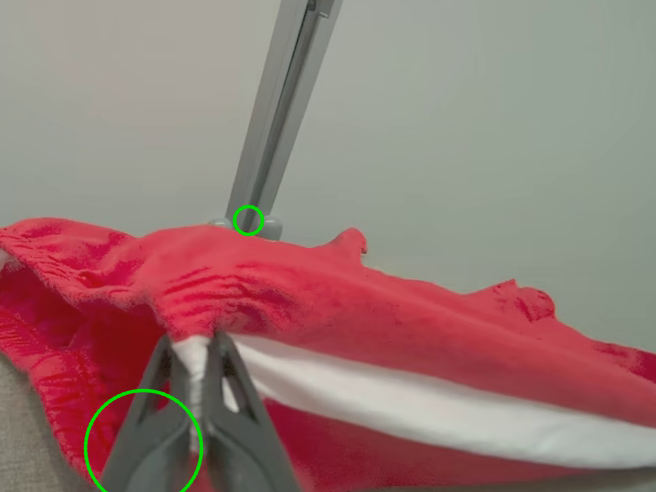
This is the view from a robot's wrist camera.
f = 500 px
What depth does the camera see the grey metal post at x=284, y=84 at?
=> 22.4in.
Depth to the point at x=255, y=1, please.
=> 19.7in.
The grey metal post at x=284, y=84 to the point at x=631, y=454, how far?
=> 18.3in.
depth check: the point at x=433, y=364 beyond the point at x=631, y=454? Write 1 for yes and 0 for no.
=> 0
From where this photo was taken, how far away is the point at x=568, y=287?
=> 17.5in.
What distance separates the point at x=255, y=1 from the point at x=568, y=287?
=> 14.7in.
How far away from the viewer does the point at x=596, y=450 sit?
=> 8.2in.
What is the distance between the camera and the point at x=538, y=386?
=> 7.6in.
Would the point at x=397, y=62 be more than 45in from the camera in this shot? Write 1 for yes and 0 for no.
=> 0
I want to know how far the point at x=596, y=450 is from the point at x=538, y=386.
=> 1.7in.
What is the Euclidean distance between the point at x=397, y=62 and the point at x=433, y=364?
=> 20.4in.
